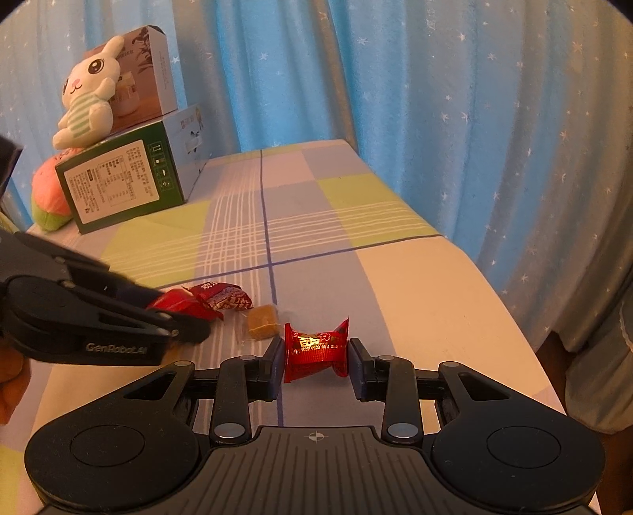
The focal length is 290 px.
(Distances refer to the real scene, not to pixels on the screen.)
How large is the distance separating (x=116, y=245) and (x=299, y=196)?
9.86 inches

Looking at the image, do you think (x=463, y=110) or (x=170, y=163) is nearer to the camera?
(x=170, y=163)

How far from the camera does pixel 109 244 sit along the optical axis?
329 mm

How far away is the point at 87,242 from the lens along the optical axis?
348 millimetres

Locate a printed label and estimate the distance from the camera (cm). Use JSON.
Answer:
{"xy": [119, 186], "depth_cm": 34.7}

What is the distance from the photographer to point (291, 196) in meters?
0.363

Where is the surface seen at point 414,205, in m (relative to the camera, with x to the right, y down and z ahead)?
(0.254, -0.175, 0.719)

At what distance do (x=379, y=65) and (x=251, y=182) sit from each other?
1.301ft

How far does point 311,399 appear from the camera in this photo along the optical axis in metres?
0.163

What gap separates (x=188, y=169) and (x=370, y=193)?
0.915ft

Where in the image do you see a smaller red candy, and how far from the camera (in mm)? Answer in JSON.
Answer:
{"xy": [317, 347], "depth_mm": 141}

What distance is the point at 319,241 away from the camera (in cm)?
28.1

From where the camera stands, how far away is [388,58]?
19.64 inches

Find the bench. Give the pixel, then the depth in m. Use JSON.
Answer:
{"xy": [415, 277], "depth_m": 0.231}

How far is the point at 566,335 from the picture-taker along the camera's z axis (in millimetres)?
875

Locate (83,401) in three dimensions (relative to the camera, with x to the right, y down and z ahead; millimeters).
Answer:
(-177, 97, 159)

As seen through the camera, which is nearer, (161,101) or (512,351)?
(512,351)

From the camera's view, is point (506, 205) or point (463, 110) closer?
point (463, 110)

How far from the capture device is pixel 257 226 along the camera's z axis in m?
0.314

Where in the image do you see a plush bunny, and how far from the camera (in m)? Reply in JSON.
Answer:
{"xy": [89, 95], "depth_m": 0.284}

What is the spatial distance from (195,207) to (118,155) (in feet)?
0.472
